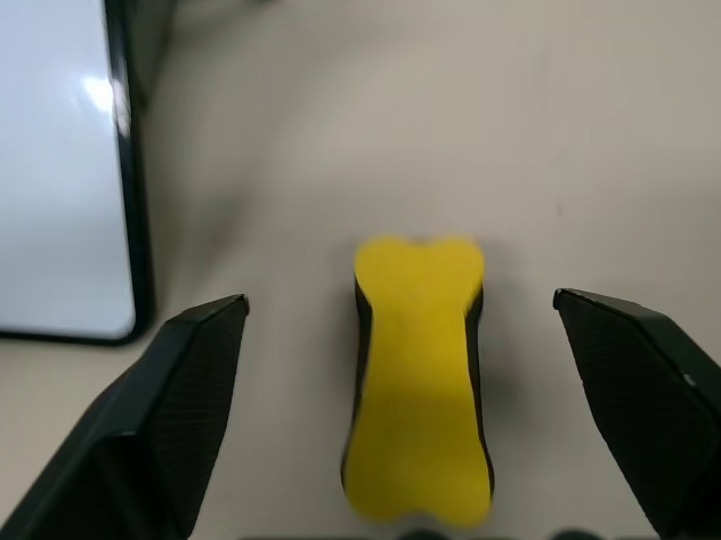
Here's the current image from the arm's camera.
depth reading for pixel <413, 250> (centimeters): 12
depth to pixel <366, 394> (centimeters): 10
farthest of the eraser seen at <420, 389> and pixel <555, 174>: pixel <555, 174>
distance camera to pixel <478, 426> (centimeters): 10
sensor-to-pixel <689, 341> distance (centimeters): 7
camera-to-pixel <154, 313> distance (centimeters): 13
